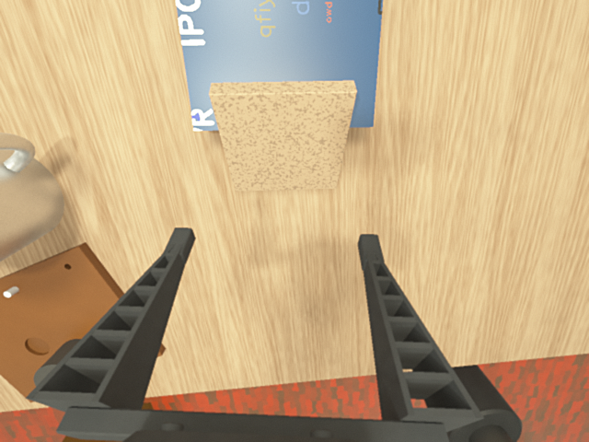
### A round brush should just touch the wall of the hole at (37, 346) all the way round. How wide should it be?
approximately 2.3 centimetres

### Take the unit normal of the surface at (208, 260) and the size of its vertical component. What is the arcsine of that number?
approximately 90°

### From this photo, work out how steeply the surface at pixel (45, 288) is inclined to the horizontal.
approximately 0°

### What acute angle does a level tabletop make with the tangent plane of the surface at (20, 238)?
approximately 85°

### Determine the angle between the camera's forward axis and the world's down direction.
approximately 20°

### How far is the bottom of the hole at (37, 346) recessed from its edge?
approximately 0.3 centimetres

